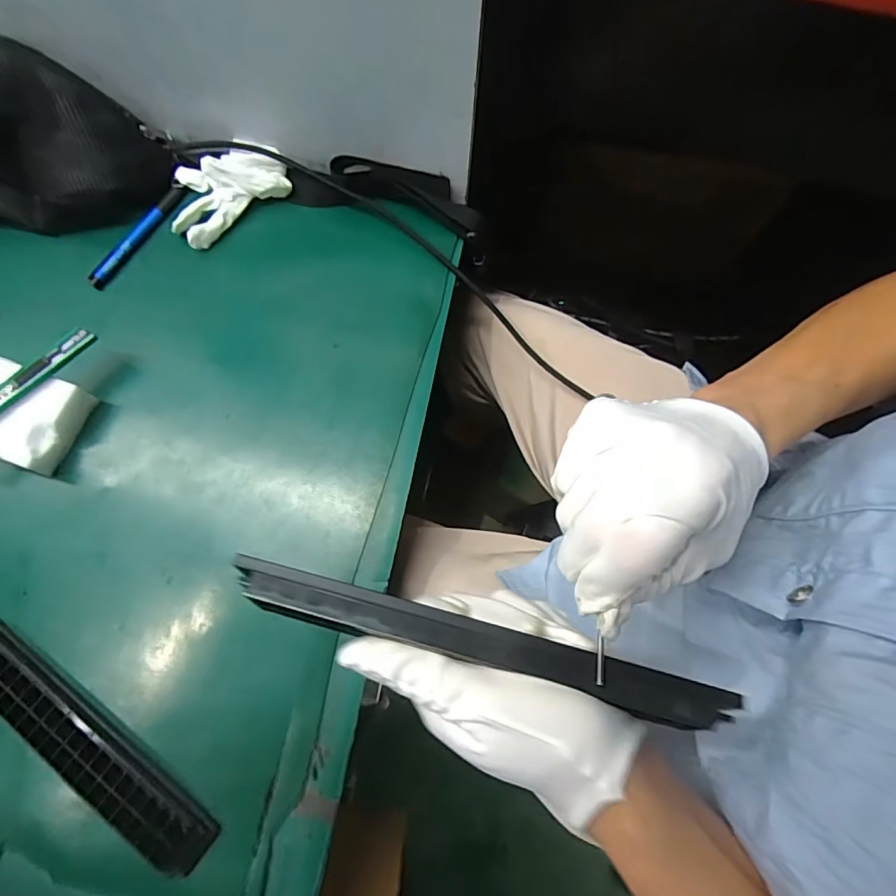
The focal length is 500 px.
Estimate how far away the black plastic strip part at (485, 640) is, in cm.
21.3
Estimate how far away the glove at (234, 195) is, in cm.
44.3
